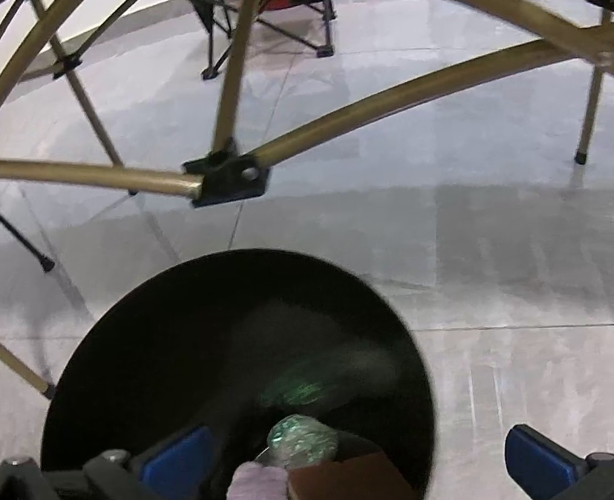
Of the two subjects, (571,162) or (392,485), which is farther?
(571,162)

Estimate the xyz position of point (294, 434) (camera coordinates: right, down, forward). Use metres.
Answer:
(-0.015, 0.171, 0.398)

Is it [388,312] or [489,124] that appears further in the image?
[489,124]

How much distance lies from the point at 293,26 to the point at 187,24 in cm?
58.1

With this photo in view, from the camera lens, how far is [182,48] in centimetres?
138.8

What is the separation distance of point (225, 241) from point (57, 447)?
1.588 feet

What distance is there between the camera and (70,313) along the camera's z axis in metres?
0.667

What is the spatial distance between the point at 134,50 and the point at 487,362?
1666mm

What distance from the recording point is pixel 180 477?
0.346 ft

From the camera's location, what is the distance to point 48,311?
68.4 cm

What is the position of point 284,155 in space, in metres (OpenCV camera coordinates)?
(-0.013, -0.053, 0.250)

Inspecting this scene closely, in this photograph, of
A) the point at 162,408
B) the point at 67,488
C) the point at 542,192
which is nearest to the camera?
the point at 67,488

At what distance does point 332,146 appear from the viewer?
79.1cm

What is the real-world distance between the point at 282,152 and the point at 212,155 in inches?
1.74

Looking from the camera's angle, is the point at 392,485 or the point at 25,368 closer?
the point at 392,485

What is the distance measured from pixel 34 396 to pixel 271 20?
128.8cm

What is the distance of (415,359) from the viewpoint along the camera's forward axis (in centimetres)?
20.2

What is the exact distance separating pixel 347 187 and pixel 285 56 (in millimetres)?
600

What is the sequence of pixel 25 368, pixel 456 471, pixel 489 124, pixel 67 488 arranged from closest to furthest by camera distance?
pixel 67 488
pixel 456 471
pixel 25 368
pixel 489 124

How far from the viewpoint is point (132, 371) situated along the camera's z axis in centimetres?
28.3

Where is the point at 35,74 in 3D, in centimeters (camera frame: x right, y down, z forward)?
(-40.7, -27.5, 54.7)

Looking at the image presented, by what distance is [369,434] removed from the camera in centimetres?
42.1

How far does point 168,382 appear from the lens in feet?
1.020
